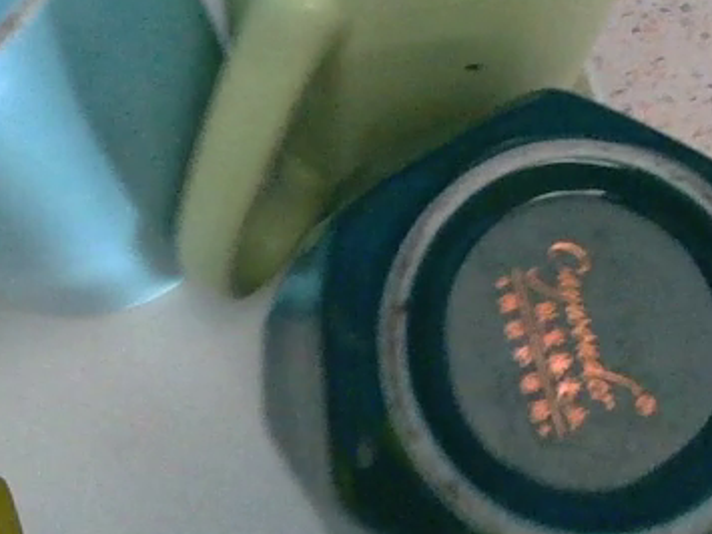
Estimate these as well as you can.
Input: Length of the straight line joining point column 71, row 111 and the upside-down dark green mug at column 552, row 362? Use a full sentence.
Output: The 3D distance between point column 71, row 111 and the upside-down dark green mug at column 552, row 362 comes to 7.7 centimetres.
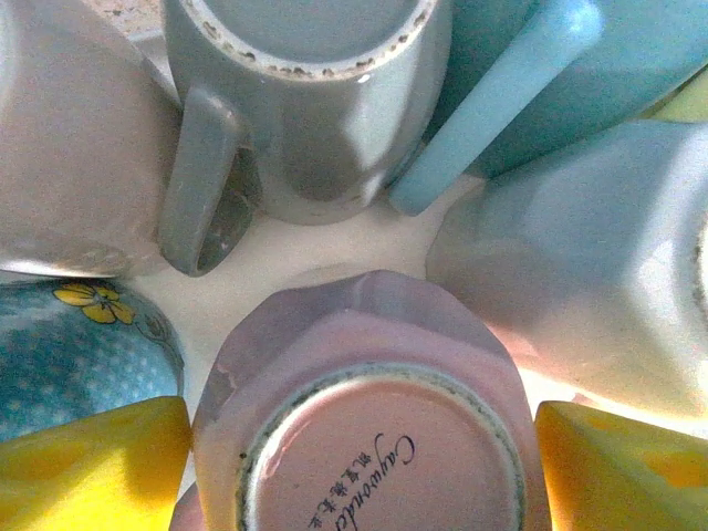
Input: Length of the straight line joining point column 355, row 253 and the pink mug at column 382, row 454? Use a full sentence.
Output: The 3D distance between point column 355, row 253 and the pink mug at column 382, row 454 comes to 11.1 centimetres.
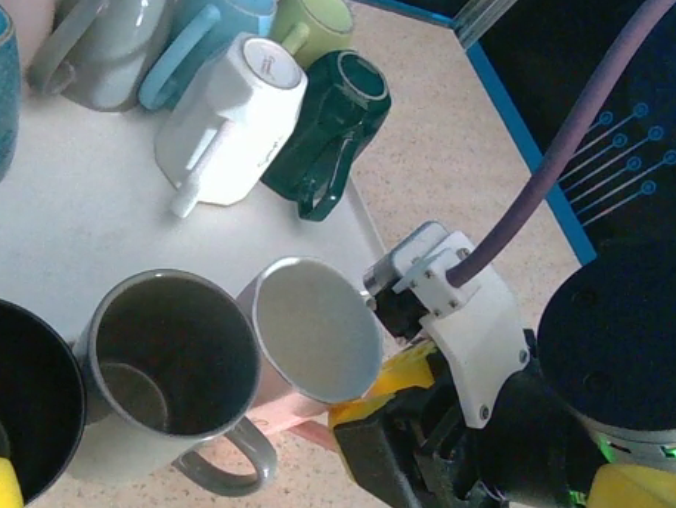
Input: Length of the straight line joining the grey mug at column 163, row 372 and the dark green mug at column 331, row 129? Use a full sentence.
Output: The 3D distance between the grey mug at column 163, row 372 and the dark green mug at column 331, row 129 comes to 22.0 centimetres.
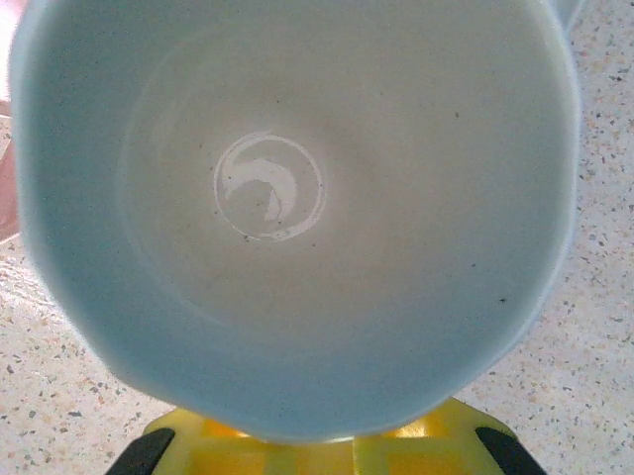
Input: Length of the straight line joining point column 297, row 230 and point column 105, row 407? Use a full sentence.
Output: The 3D distance between point column 297, row 230 and point column 105, row 407 comes to 12.3 centimetres.
